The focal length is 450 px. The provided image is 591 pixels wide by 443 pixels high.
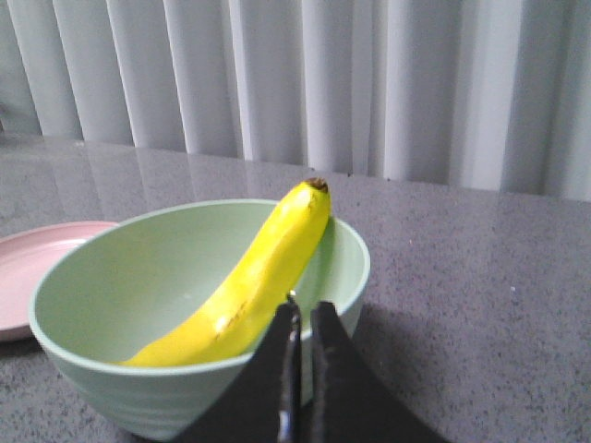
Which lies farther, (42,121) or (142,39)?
(42,121)

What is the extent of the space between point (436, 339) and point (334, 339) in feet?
0.908

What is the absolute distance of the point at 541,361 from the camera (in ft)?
1.033

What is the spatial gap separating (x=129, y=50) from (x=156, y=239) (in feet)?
1.981

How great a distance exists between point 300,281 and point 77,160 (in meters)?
0.695

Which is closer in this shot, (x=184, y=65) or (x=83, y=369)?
(x=83, y=369)

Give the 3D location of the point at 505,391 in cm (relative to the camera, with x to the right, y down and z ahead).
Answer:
(13.2, 11.5, 29.2)

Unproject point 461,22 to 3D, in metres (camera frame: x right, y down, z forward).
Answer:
(0.205, -0.239, 0.576)

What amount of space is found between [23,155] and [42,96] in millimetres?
166

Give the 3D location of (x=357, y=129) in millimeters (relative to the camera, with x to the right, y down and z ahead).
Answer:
(91, -128, 702)

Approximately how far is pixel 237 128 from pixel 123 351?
0.544 m

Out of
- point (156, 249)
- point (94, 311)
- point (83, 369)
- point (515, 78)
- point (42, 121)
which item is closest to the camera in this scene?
point (83, 369)

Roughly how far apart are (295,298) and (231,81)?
51.8cm

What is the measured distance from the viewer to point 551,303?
0.376 meters

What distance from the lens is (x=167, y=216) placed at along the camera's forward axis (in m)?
0.351

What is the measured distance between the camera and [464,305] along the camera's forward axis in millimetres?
379

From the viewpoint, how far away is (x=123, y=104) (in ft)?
2.945

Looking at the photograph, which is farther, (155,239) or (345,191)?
(345,191)

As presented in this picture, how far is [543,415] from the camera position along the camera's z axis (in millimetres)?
273

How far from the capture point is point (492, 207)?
0.563 metres

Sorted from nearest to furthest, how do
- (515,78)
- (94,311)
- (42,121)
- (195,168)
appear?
(94,311) → (515,78) → (195,168) → (42,121)

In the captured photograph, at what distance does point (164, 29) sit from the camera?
77.7 centimetres

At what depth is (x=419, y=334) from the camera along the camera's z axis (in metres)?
0.348
